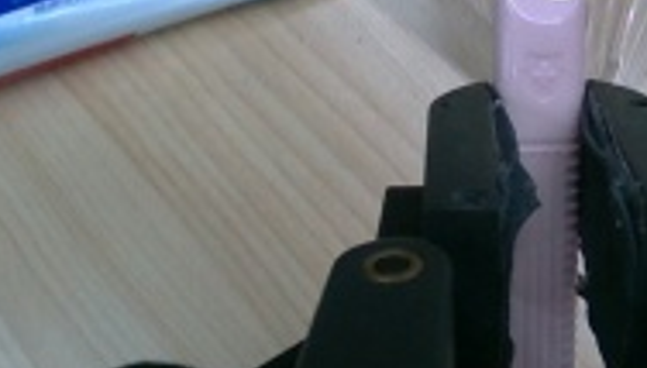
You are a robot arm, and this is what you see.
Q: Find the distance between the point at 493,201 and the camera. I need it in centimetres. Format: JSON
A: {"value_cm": 7.5}
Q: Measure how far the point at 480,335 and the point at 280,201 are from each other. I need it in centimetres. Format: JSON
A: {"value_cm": 19.6}
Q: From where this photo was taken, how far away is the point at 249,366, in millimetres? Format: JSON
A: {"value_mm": 261}
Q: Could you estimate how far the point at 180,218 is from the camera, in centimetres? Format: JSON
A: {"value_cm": 28.0}
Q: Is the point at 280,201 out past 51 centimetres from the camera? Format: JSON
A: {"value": false}
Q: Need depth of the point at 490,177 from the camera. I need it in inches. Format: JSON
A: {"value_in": 3.1}
